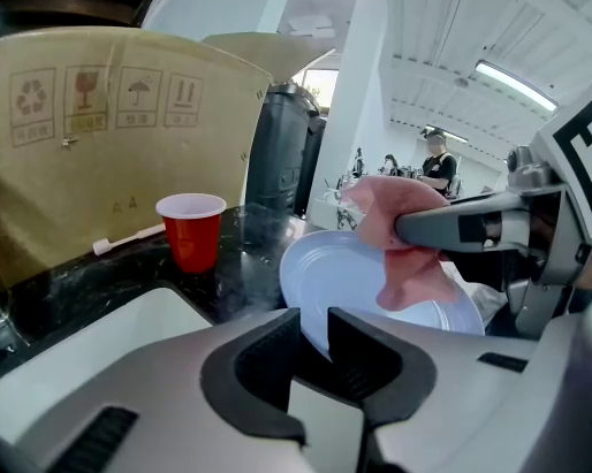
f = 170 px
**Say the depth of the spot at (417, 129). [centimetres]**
Approximately 355.3 cm.

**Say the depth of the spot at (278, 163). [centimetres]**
Approximately 87.5 cm.

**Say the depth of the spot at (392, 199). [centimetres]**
Approximately 14.1 cm.

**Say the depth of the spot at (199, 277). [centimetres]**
Approximately 18.9 cm.

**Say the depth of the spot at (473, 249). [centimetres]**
Approximately 8.3 cm.

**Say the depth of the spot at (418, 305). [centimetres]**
Approximately 19.4 cm.

